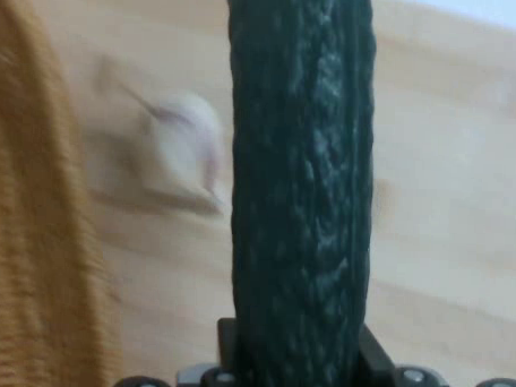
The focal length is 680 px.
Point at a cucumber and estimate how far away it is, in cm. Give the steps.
Pixel: (302, 35)
Opposite edges: (233, 212), (369, 209)
Span in pixels = √((369 − 233)² + (212 − 209)²) = 136 px
Real span ≈ 2.8 cm
Depth = focal length × real span ÷ span in pixels = 680 × 2.8 ÷ 136 = 14.0 cm
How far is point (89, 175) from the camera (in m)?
0.353
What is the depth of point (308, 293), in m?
0.141
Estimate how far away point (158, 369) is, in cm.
34.3
